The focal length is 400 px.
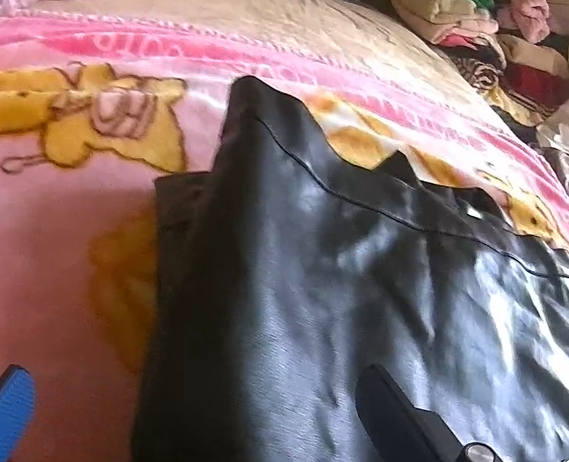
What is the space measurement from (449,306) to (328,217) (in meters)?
0.083

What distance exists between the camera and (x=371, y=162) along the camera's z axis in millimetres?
380

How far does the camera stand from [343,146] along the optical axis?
15.10 inches

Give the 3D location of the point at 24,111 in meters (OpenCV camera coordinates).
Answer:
(-0.198, -0.100, 0.254)

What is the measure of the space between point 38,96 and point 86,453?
274 mm

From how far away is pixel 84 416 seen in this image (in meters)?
0.137

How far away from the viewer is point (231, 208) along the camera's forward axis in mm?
163

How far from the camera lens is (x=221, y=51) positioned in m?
0.480

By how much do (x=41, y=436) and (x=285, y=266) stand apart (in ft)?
0.406

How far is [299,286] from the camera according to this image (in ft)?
0.530

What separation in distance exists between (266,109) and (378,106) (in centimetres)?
34.2

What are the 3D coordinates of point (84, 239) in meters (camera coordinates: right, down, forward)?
(-0.111, 0.004, 0.203)

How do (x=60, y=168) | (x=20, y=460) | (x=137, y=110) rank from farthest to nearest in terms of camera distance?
(x=137, y=110)
(x=60, y=168)
(x=20, y=460)

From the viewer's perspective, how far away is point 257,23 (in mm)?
721

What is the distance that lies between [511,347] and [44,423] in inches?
9.99

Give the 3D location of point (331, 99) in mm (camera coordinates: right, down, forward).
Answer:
(60, -154, 454)

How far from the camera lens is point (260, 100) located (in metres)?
0.213

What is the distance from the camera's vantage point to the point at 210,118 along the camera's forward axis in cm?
33.6

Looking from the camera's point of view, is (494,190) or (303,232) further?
(494,190)

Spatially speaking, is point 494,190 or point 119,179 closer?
point 119,179

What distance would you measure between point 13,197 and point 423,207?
0.864 ft

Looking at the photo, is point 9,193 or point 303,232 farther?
point 9,193

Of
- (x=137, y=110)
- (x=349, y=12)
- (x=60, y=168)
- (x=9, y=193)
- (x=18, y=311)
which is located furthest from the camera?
(x=349, y=12)
